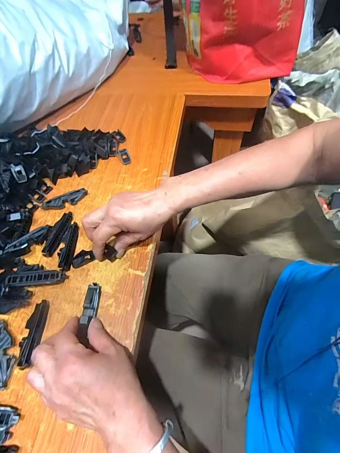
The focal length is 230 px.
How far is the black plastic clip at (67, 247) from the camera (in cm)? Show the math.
Opposite edges: (75, 222), (61, 270)
True size ≈ 7.9 cm
Apparent size = √((75 − 61)² + (270 − 222)²) = 50 px
Distance from the camera = focal length × true size / apparent size = 230 × 7.9 / 50 = 36.3 cm
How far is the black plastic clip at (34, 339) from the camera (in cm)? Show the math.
Opposite edges: (44, 299), (21, 369)
True size ≈ 9.8 cm
Apparent size = √((44 − 21)² + (369 − 299)²) = 74 px
Distance from the camera = focal length × true size / apparent size = 230 × 9.8 / 74 = 30.5 cm
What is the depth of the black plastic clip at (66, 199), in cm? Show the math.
Opposite edges: (41, 208), (87, 191)
True size ≈ 8.7 cm
Apparent size = √((87 − 41)² + (208 − 191)²) = 49 px
Distance from the camera = focal length × true size / apparent size = 230 × 8.7 / 49 = 40.8 cm
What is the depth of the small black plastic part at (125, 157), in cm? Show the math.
Opposite edges: (121, 149), (128, 164)
True size ≈ 3.3 cm
Apparent size = √((128 − 121)² + (164 − 149)²) = 17 px
Distance from the camera = focal length × true size / apparent size = 230 × 3.3 / 17 = 44.6 cm
